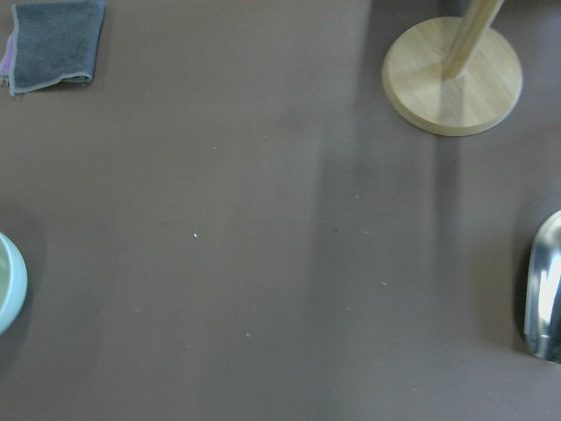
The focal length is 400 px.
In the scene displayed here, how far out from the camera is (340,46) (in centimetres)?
50.9

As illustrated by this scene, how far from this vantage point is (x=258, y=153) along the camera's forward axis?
47.0 cm

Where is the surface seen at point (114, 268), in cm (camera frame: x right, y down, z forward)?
(-17.9, 6.4, 43.4)

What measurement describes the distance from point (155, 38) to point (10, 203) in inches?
10.66

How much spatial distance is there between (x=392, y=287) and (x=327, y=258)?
0.237 feet

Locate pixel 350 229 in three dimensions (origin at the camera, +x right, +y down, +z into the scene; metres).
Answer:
(0.075, 0.022, 0.437)

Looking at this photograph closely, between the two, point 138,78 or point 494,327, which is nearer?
point 494,327

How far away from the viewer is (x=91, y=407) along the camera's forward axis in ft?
1.287

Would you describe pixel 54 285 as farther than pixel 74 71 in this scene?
No

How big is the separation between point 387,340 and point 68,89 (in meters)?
0.480

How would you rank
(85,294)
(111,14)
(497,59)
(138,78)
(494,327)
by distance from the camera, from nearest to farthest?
(494,327) → (85,294) → (497,59) → (138,78) → (111,14)

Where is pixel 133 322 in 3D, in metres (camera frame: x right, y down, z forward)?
(-0.151, 0.117, 0.416)

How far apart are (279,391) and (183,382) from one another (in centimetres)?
9.4

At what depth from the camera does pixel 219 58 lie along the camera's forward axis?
514 millimetres

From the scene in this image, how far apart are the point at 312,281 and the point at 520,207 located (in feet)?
0.778

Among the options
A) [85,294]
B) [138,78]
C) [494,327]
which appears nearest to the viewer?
[494,327]

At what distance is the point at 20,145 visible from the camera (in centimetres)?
48.6

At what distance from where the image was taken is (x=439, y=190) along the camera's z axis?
1.461ft

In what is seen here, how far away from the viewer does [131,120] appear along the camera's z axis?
0.491 meters

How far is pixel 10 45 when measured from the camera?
1.720 ft

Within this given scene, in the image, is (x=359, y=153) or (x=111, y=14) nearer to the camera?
(x=359, y=153)

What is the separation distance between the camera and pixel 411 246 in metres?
0.428

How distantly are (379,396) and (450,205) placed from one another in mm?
210
